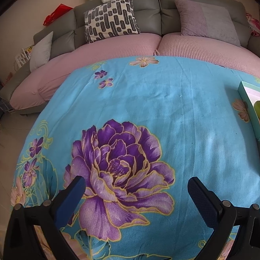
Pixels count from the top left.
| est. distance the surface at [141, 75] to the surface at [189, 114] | 6.5 in |
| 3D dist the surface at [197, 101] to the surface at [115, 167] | 7.7 in |
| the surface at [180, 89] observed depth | 9.5 in |
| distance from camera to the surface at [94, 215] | 5.2 in |
